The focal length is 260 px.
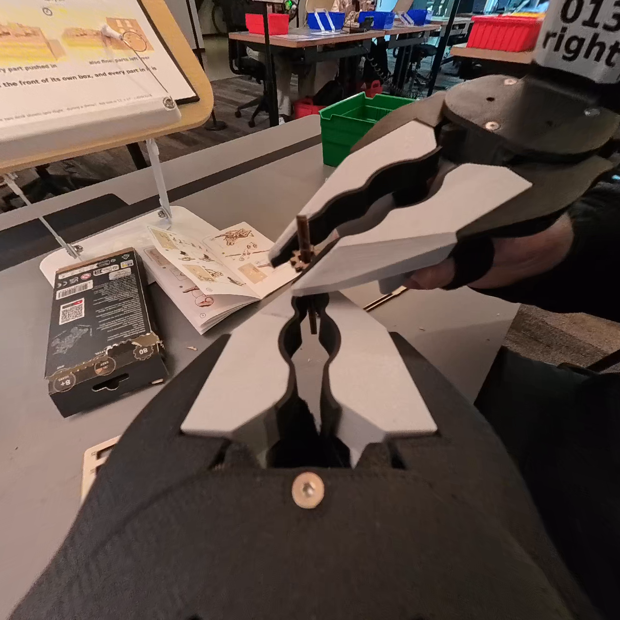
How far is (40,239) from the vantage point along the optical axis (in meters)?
0.42

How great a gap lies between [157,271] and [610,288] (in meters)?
0.43

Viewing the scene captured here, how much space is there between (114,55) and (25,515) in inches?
17.18

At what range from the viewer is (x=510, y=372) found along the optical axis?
0.916 ft

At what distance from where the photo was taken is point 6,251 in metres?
0.40

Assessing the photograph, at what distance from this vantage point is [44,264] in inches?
14.68

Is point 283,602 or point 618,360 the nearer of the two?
point 283,602

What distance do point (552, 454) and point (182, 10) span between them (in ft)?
20.08

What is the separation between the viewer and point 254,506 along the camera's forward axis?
0.05 metres

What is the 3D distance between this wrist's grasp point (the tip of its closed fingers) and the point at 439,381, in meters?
0.09

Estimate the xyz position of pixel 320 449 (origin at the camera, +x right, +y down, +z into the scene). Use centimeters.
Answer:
(0.9, 12.3, 22.8)

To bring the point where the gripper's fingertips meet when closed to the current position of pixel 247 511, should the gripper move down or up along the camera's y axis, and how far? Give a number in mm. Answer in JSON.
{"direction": "down", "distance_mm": 51}

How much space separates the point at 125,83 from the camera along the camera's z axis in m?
0.28

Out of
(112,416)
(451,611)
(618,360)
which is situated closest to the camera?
(451,611)

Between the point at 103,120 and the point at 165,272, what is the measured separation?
6.24 inches

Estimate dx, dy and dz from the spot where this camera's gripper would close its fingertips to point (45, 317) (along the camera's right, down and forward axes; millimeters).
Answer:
(-324, 25, 166)

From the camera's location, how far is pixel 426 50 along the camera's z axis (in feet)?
11.25

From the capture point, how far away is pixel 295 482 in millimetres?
51

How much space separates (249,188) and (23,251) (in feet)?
1.24

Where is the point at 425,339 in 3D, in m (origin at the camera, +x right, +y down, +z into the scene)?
(0.135, 0.035, 0.305)

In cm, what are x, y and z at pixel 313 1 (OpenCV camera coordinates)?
(2.9, -239.0, 201.7)

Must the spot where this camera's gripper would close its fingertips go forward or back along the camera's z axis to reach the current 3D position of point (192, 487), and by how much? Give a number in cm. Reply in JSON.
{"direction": "back", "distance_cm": 10.2}

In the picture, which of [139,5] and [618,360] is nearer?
[139,5]

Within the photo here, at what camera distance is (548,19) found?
0.11 metres

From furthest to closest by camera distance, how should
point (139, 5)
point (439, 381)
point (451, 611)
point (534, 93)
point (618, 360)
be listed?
1. point (618, 360)
2. point (139, 5)
3. point (534, 93)
4. point (439, 381)
5. point (451, 611)

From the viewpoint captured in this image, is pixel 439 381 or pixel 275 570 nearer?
pixel 275 570

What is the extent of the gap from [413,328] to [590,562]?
21.1 cm
